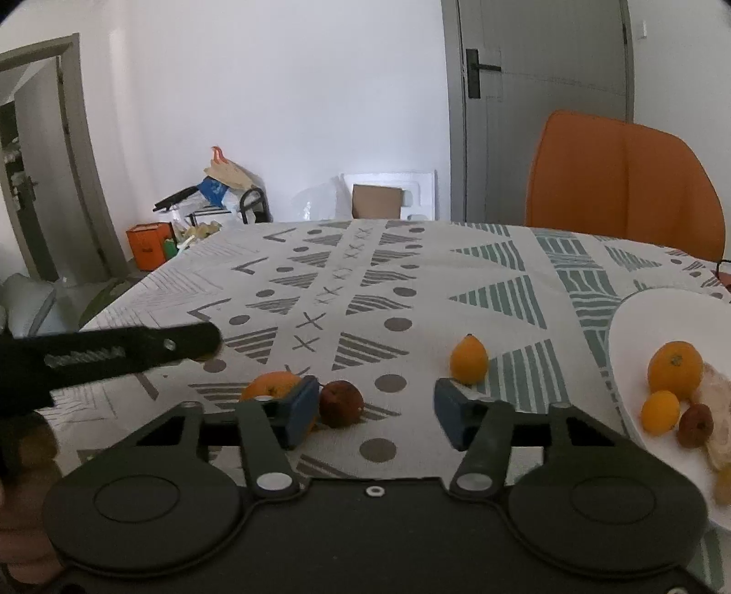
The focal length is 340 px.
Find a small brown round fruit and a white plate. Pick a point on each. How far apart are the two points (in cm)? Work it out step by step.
Small brown round fruit: pixel (341, 400), depth ≈ 17.6 cm
White plate: pixel (653, 318), depth ≈ 18.1 cm
Offset in the image plane ≈ 21.7 cm
Depth offset = 18.1 − 17.6 = 0.5 cm
Straight-line distance = √(offset in the image plane² + depth offset²) = √(21.7² + 0.5²) = 21.7 cm
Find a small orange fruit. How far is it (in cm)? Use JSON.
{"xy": [468, 362], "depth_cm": 19.2}
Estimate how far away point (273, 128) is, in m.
1.563
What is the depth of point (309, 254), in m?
0.367
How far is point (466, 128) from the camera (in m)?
1.350
